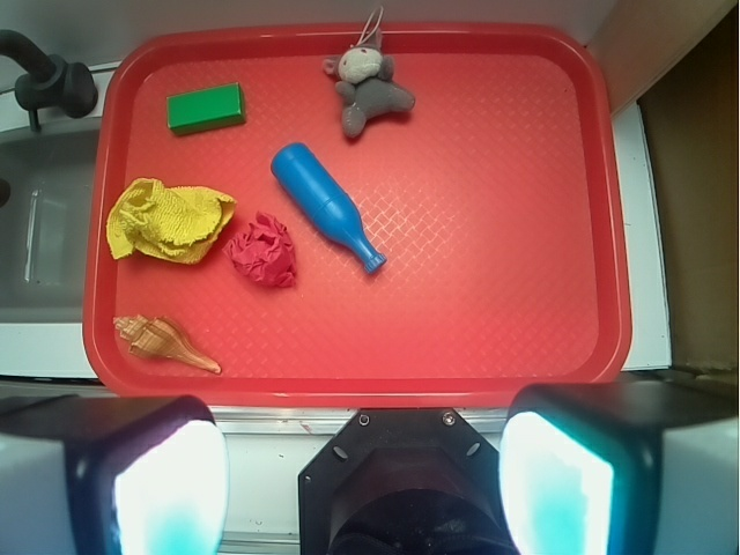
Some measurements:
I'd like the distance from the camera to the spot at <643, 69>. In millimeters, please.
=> The depth is 264 millimeters.
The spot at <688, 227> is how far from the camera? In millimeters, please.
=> It's 289 millimeters away.
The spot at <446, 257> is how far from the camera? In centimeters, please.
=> I'd say 30.5 centimeters.
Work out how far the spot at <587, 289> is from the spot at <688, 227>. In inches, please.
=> Approximately 3.9 inches.
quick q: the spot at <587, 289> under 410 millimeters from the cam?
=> yes
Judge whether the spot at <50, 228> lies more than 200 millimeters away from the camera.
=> yes
